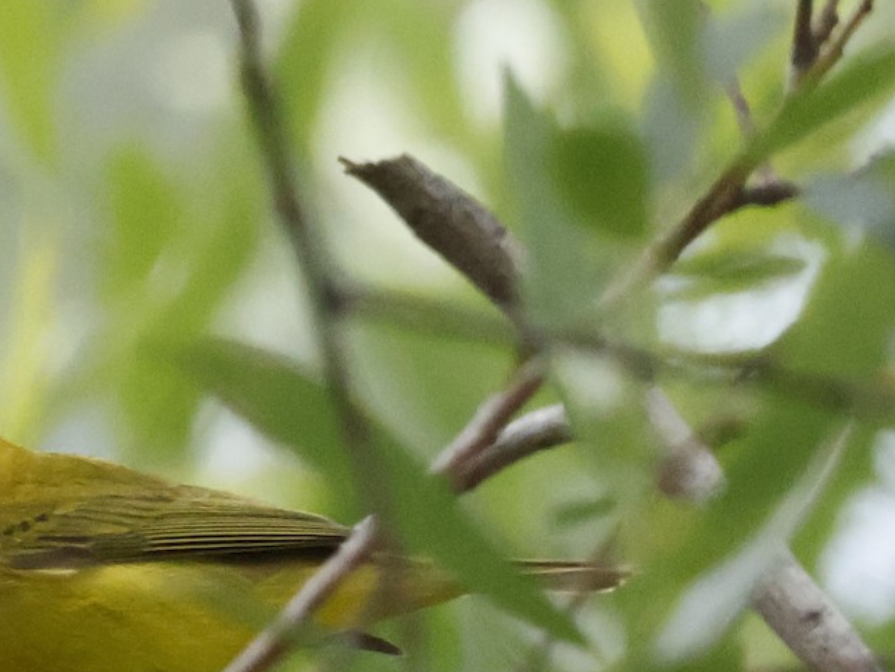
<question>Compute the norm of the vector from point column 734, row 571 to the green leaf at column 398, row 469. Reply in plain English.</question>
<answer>Around 4.2 centimeters.</answer>
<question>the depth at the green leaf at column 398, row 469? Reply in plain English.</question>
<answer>Estimated at 35.8 centimeters.</answer>
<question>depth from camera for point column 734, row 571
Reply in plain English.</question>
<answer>I'd estimate 34.9 centimeters.</answer>
